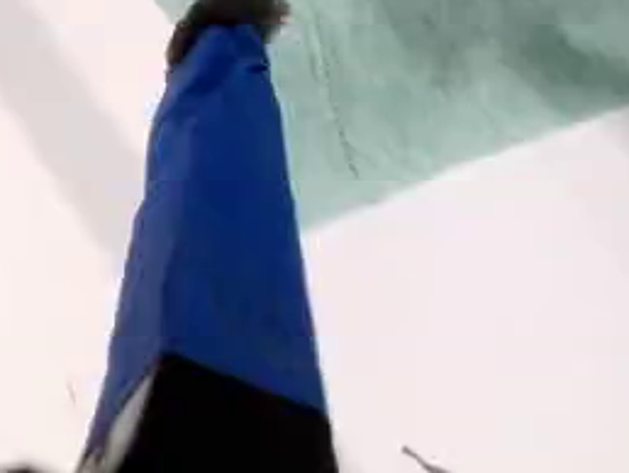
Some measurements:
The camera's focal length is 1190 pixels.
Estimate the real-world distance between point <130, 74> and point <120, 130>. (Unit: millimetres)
around 16 millimetres
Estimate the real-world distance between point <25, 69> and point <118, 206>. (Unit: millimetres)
around 43 millimetres
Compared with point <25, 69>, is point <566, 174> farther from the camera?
no
